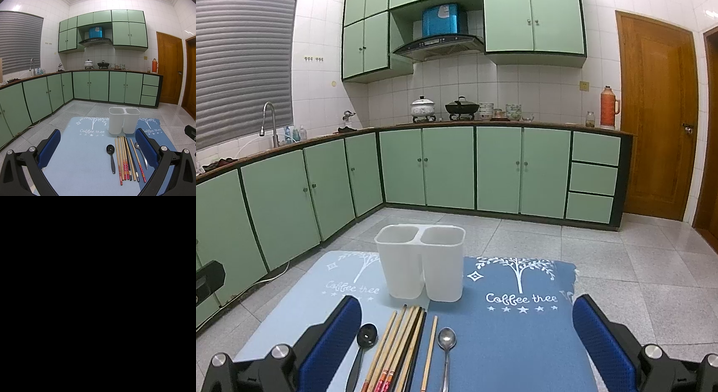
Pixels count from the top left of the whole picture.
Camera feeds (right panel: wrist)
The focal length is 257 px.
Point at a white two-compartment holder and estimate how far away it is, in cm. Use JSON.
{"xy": [421, 262], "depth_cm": 43.3}
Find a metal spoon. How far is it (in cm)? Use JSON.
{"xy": [445, 365], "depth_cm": 32.4}
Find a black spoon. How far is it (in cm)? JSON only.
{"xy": [364, 345], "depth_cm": 34.4}
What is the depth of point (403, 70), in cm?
218.6
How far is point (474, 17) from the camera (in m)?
1.91
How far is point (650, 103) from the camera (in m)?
1.72
